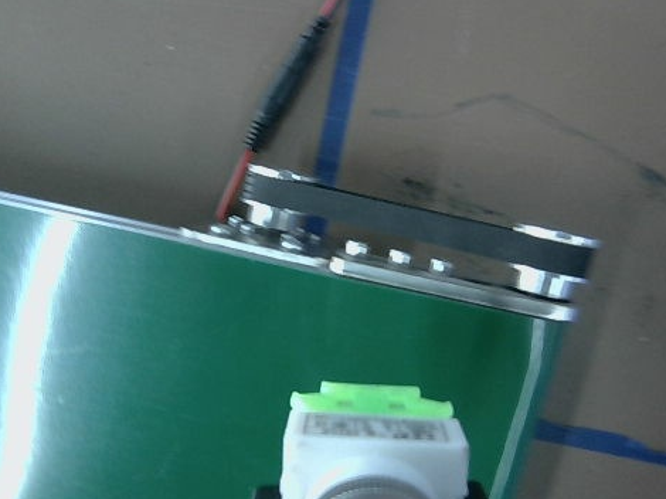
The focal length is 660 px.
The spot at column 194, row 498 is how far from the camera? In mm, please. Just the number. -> 221
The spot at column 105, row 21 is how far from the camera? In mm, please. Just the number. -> 268
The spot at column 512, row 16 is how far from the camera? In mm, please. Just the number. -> 260
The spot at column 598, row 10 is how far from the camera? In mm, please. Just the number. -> 259
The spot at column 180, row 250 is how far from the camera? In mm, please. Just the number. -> 211
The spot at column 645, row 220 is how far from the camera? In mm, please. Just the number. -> 267
